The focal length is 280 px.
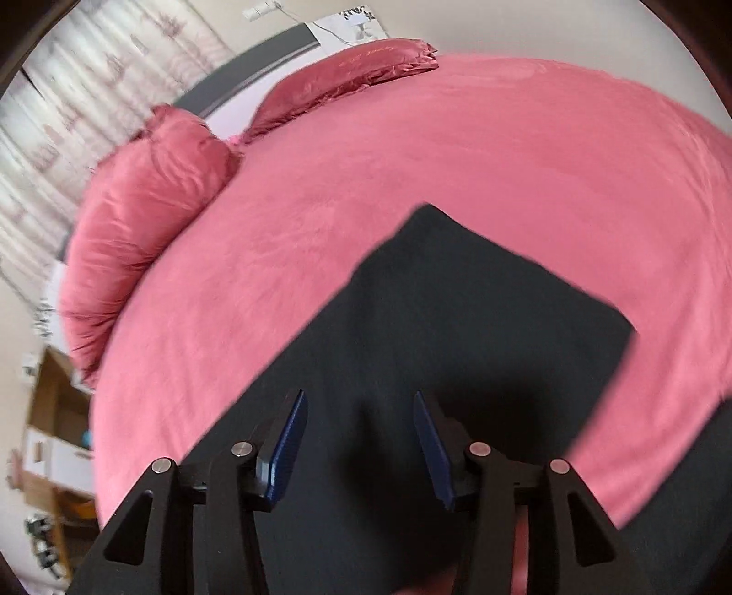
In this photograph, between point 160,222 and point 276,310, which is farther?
point 160,222

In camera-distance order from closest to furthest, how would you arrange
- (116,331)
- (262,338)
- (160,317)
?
(262,338), (160,317), (116,331)

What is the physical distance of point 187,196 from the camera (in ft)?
1.949

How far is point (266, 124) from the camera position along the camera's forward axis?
800 mm

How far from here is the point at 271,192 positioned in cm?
52.5

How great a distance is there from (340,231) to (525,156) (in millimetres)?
285

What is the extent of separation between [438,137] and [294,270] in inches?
12.57

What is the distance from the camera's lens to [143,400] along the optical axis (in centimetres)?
40.8

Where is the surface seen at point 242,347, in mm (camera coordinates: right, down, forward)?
(-147, 36, 337)

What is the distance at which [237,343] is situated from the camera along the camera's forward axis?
0.345m

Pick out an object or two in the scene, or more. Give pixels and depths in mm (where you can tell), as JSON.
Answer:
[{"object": "garment", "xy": [458, 321]}, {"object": "bed", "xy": [503, 151], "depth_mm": 310}]

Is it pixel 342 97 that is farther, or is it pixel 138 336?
pixel 342 97

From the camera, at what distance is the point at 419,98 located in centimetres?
49.8

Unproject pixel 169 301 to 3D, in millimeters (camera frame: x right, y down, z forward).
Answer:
(-411, -38, 517)

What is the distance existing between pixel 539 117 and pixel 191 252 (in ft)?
2.569

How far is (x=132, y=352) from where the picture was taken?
0.517m

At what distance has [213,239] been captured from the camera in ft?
1.784

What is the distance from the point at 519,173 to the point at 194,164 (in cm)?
74.9
